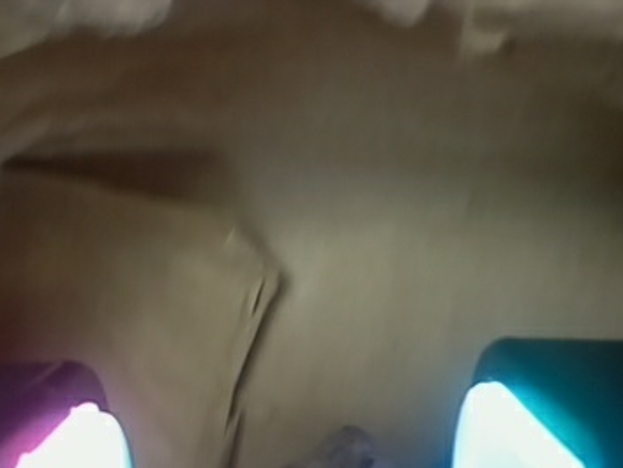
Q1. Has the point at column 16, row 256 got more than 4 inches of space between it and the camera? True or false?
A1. true

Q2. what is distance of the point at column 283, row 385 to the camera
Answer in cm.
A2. approx. 15.9 centimeters

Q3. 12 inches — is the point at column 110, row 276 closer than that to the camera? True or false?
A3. true

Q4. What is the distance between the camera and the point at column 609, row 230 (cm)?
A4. approx. 15.0 centimeters

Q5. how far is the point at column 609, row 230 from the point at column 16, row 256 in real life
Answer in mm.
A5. approx. 164 millimeters

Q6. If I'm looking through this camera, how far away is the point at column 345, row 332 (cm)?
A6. approx. 15.8 centimeters

